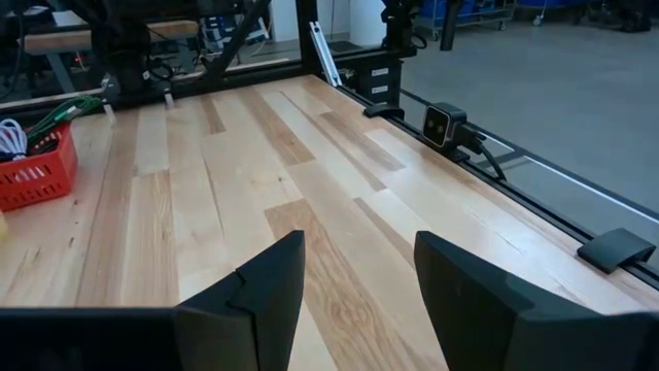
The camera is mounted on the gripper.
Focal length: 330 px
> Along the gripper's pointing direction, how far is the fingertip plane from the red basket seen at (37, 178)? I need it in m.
around 0.247 m
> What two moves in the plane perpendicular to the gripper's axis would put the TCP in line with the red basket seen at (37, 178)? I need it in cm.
33.5 cm to the left, 5.8 cm down
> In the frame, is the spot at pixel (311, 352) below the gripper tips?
yes
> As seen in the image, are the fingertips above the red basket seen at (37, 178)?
no
